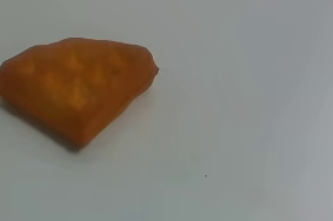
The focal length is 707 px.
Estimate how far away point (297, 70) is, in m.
0.528
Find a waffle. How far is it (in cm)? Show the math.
Pixel: (77, 86)
Endpoints: (28, 121), (111, 41)
Apparent span = sqrt((111 - 28)**2 + (121 - 41)**2) = 115 px
True span ~ 8.0 cm
Depth = focal length * true span / apparent span = 707 * 8.0 / 115 = 49.2 cm
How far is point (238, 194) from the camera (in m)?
0.458
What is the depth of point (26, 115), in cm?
49.4
